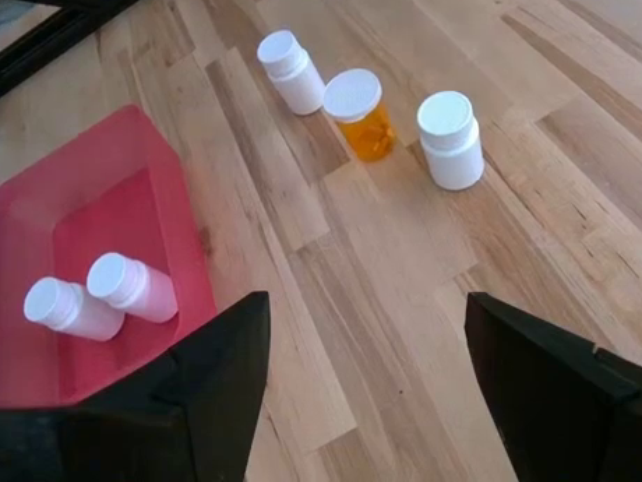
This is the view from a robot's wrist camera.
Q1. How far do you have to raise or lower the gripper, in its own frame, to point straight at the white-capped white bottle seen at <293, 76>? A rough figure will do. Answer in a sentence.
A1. Move 4 centimetres up.

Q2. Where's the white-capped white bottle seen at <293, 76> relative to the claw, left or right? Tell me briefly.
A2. The white-capped white bottle seen at <293, 76>? left.

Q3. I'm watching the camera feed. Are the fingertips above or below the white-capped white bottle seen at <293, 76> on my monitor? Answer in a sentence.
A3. In the photo, the fingertips are below the white-capped white bottle seen at <293, 76>.

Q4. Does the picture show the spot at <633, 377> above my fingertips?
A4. No.

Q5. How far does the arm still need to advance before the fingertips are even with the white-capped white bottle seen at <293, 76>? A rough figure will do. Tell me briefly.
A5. Roughly 32 centimetres.

